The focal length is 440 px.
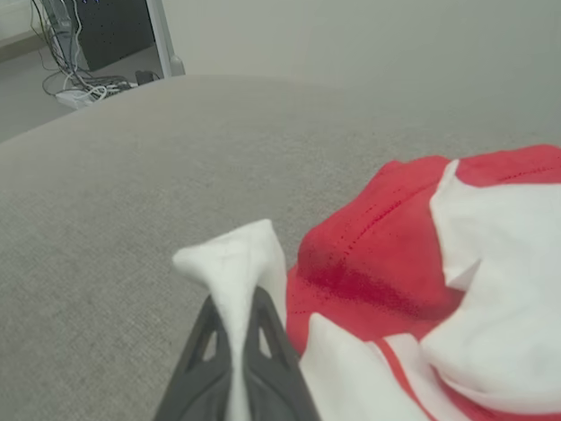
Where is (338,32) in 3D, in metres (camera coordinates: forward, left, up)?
(0.768, -0.089, 0.286)

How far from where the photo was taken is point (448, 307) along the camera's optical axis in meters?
0.14

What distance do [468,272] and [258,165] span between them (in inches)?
7.07

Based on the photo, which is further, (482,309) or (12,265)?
(12,265)

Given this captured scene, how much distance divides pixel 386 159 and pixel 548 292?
171 millimetres

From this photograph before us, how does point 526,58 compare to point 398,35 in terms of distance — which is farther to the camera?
point 398,35

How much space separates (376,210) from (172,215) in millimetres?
131

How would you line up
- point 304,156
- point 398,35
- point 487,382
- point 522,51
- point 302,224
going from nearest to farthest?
point 487,382 → point 302,224 → point 304,156 → point 522,51 → point 398,35

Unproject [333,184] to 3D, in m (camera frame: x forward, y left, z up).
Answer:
(0.265, -0.029, 0.015)

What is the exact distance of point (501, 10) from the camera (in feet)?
1.98

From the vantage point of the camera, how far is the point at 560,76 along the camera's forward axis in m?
0.59

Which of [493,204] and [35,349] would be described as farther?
[35,349]

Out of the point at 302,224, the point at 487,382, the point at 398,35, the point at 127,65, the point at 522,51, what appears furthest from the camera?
the point at 127,65

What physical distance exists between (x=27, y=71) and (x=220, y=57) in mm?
1706

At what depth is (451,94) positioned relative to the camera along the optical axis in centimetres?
68.9

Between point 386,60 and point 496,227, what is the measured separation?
0.64 metres

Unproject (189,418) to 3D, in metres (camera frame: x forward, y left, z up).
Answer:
(0.065, 0.014, -0.032)

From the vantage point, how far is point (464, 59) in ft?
2.16

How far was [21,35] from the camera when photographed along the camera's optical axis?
2367mm

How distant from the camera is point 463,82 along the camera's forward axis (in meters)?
0.67

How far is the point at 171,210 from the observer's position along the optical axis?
261mm

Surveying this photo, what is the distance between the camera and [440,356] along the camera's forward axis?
118mm

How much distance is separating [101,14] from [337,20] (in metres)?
1.47
